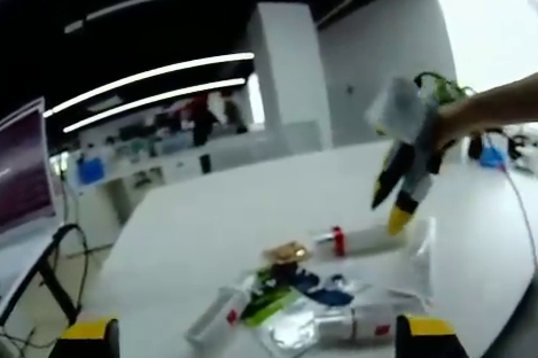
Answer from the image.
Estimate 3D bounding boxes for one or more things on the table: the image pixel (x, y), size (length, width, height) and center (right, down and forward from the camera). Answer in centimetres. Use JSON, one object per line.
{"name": "white plastic bottle", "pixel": [363, 323], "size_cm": [11.0, 2.4, 3.1], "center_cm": [10.4, 14.0, 19.2]}

